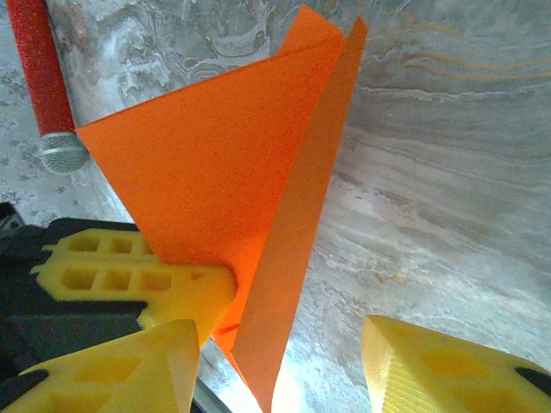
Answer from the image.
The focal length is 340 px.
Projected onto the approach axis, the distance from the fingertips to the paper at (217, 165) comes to 3.2 cm.
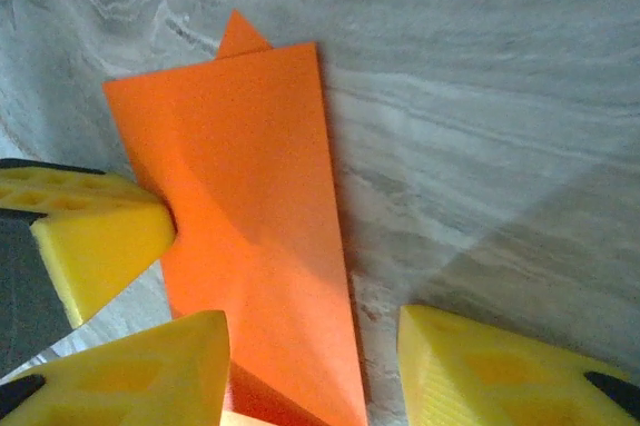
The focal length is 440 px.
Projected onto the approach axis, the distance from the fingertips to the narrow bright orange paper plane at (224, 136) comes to 3.6 cm.
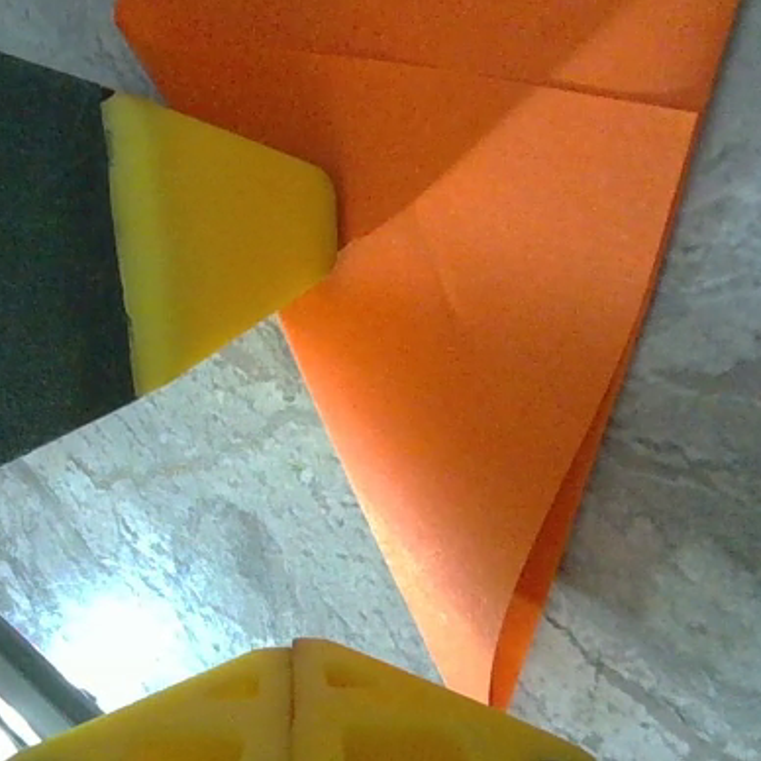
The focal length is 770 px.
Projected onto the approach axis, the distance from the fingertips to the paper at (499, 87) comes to 3.0 cm.
